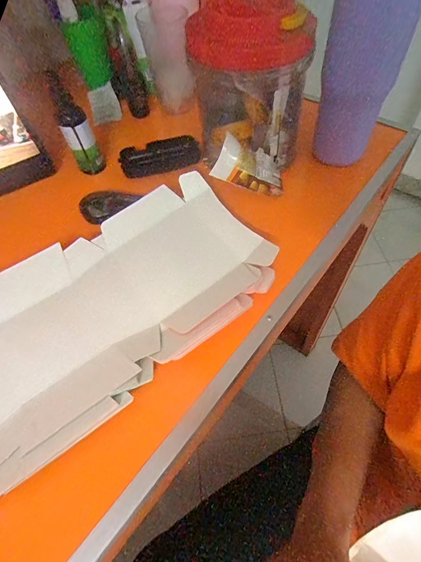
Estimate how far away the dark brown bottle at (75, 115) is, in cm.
41.6
